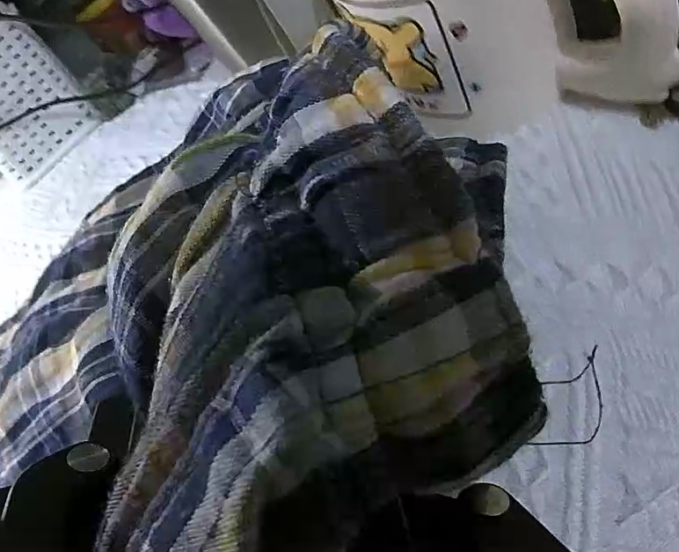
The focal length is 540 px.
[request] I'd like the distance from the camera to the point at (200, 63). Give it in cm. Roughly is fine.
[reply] The camera depth at the point at (200, 63) is 33 cm.
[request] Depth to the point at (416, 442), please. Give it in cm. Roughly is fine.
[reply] The point at (416, 442) appears at a camera distance of 8 cm.
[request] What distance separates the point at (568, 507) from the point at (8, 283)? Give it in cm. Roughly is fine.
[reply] The straight-line distance between the point at (568, 507) and the point at (8, 283) is 33 cm.
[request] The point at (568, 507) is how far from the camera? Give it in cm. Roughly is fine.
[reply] The camera sees the point at (568, 507) at a depth of 13 cm.
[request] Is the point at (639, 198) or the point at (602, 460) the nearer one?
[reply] Between the point at (639, 198) and the point at (602, 460), the one closer to the camera is the point at (602, 460).
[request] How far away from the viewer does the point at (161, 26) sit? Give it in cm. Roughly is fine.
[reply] Measured from the camera, the point at (161, 26) is 33 cm away.
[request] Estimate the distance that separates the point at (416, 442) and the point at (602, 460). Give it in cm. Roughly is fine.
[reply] distance from the point at (416, 442) to the point at (602, 460) is roughly 8 cm
